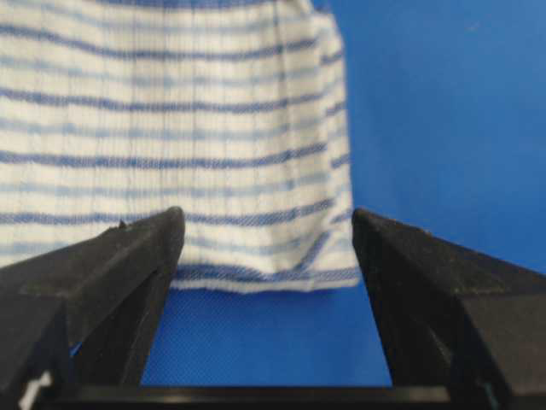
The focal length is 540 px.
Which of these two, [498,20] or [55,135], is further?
[498,20]

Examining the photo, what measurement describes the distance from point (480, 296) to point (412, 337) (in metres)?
0.04

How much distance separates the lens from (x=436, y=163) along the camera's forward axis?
26.5 centimetres

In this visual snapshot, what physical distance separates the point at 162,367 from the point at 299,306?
6.2 centimetres

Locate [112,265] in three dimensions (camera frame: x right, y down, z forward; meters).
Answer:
(-0.031, 0.013, 0.110)

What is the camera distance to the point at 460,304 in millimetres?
91

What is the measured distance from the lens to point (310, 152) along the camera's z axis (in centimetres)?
23.9

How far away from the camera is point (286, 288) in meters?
0.23

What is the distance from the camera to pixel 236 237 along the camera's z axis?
0.735 ft

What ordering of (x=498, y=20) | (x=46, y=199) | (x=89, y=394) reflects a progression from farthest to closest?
1. (x=498, y=20)
2. (x=46, y=199)
3. (x=89, y=394)

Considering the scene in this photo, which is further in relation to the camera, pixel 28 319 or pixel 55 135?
pixel 55 135

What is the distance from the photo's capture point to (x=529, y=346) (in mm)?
88

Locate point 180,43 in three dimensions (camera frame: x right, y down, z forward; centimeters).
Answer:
(-3.9, -7.4, 25.4)

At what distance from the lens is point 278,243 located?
0.739 ft

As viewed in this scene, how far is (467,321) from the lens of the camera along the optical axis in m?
0.09

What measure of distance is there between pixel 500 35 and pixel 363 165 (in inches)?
4.62

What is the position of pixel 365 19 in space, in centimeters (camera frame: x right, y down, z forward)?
(5.4, -9.6, 28.6)

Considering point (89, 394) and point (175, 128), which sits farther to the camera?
point (175, 128)

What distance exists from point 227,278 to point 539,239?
0.505 feet

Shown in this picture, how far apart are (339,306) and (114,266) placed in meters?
0.14

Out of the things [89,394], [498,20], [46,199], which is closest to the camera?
[89,394]

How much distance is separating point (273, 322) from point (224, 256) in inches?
1.52

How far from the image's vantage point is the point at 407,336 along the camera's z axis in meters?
0.13
